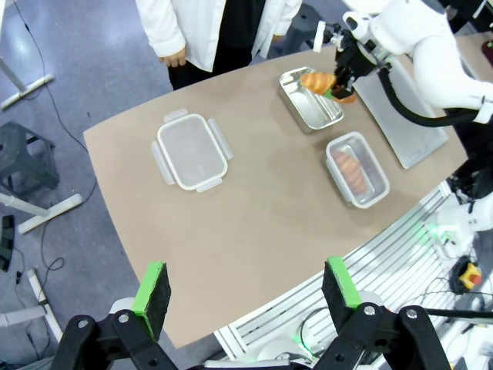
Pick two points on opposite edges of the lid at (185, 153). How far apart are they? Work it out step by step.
True size ≈ 13.3 cm
Endpoints: (167, 162), (216, 140)
Size in pixels = √((216 − 167)² + (162 − 140)²) = 54 px
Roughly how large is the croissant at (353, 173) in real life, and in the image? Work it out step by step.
True size ≈ 13.2 cm
Endpoints: (341, 151), (364, 193)
Size in pixels = √((364 − 341)² + (193 − 151)²) = 48 px
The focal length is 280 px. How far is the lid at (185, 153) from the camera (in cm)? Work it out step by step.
Distance = focal length × true size ÷ size in pixels = 280 × 13.3 ÷ 54 = 69.0 cm
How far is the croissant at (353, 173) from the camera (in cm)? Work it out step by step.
Distance = focal length × true size ÷ size in pixels = 280 × 13.2 ÷ 48 = 77.0 cm
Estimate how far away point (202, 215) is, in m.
0.649
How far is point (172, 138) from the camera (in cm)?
68.1
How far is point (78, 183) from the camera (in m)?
1.466
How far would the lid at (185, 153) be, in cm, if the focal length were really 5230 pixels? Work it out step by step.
Distance = focal length × true size ÷ size in pixels = 5230 × 13.3 ÷ 54 = 1288.1 cm
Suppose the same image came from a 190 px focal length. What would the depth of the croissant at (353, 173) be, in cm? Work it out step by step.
Distance = focal length × true size ÷ size in pixels = 190 × 13.2 ÷ 48 = 52.2 cm
